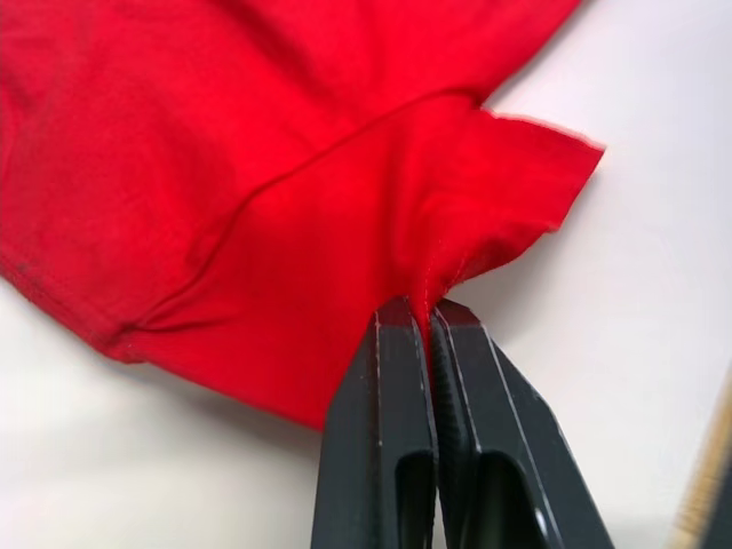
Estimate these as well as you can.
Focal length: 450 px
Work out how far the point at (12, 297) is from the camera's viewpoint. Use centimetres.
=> 14.6
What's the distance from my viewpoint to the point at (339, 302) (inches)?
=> 4.5
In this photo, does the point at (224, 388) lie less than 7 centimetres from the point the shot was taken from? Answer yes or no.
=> No.
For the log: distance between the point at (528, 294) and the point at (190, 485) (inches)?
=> 3.9
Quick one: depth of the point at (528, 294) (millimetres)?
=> 119
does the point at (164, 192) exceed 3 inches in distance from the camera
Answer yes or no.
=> Yes.
